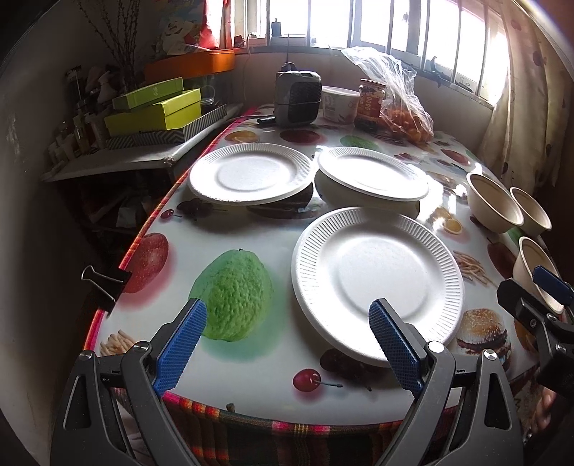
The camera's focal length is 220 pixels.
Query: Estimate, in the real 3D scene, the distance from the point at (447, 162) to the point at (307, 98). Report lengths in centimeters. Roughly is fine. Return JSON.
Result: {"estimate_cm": 37}
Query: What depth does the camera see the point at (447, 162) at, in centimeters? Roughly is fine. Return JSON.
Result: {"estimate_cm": 41}
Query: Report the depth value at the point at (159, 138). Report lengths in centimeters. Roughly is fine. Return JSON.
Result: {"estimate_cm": 42}
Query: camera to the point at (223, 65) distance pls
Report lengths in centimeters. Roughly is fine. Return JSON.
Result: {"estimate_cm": 50}
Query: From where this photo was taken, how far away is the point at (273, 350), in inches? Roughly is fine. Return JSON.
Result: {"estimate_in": 6}
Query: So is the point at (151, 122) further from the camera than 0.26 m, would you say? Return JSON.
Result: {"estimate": true}
